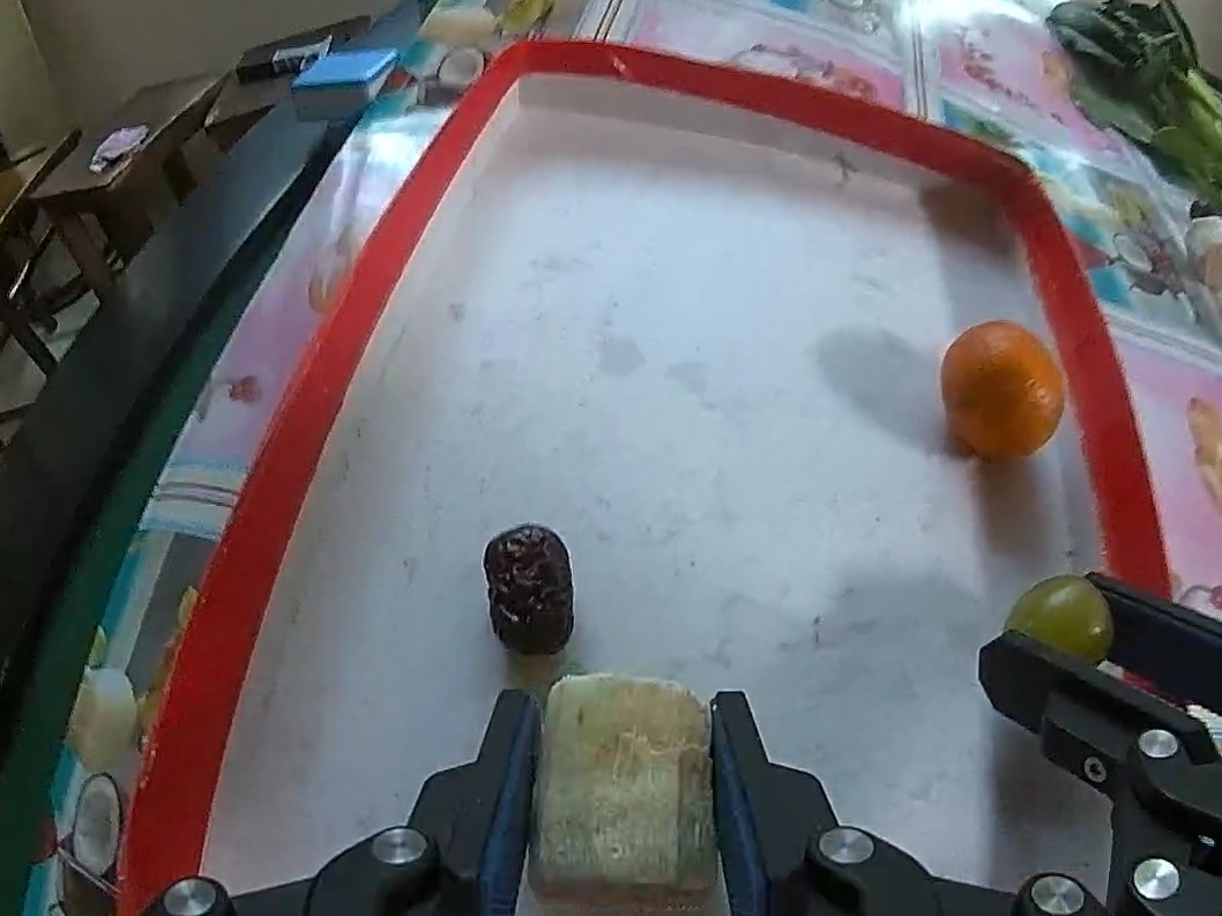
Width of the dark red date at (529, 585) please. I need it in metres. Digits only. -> 0.016
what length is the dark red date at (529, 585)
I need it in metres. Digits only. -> 0.025
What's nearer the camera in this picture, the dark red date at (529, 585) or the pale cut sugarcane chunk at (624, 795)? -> pale cut sugarcane chunk
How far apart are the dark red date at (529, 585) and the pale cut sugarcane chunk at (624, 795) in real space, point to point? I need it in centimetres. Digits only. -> 5.1
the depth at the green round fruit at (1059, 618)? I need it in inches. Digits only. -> 4.6
